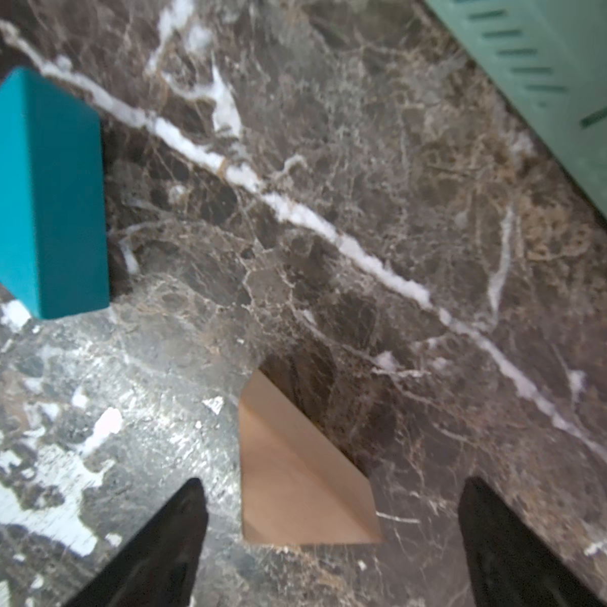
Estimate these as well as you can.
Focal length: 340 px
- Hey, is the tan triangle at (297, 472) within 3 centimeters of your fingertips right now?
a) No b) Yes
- b
